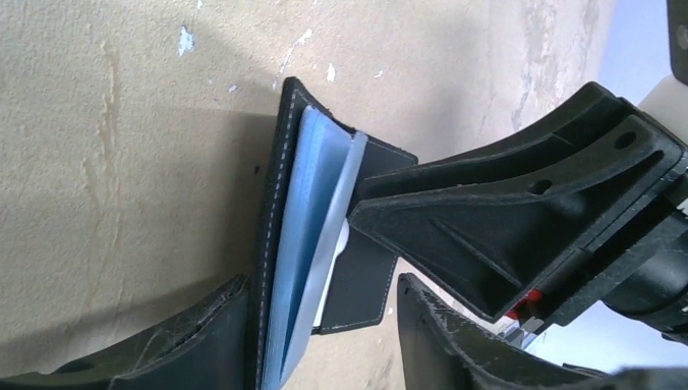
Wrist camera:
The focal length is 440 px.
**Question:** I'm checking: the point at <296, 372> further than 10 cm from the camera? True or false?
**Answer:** True.

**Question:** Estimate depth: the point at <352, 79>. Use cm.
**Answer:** 20.6

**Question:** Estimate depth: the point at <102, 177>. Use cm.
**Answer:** 12.6

